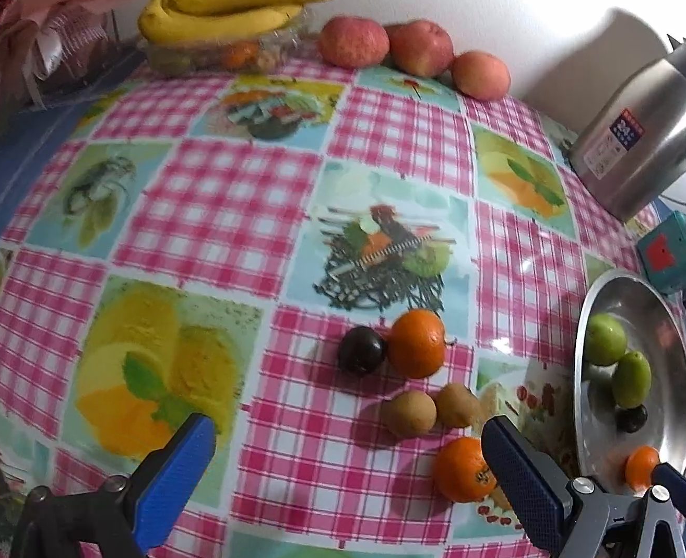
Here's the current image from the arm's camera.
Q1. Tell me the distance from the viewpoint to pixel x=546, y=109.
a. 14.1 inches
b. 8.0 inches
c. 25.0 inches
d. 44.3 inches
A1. a. 14.1 inches

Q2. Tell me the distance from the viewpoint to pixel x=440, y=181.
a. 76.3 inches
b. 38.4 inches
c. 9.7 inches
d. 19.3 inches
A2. c. 9.7 inches

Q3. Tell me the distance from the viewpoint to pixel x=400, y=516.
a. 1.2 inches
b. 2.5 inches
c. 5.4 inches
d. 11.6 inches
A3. c. 5.4 inches

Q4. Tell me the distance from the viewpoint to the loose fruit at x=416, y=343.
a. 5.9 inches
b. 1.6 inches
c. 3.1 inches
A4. a. 5.9 inches

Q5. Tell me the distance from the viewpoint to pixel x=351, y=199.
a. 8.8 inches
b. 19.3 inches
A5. a. 8.8 inches

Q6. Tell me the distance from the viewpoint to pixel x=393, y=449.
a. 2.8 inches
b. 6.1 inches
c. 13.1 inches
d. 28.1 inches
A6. b. 6.1 inches

